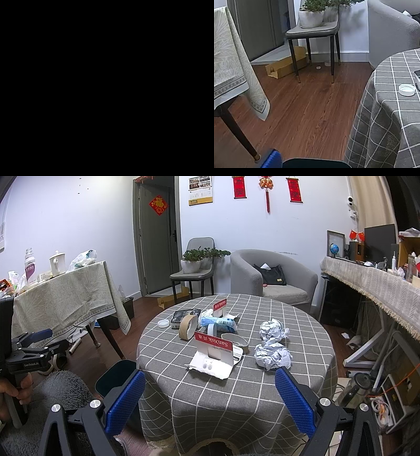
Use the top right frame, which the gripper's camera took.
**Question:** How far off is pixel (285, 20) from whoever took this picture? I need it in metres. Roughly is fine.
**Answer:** 3.03 metres

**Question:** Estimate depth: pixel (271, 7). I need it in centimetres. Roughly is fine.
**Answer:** 270 centimetres

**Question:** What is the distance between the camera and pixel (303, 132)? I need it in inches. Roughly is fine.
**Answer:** 43 inches

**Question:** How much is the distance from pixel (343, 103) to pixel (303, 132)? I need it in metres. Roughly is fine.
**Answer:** 0.36 metres

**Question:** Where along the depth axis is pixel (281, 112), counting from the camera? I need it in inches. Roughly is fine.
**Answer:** 52 inches

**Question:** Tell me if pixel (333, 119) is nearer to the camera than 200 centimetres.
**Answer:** Yes

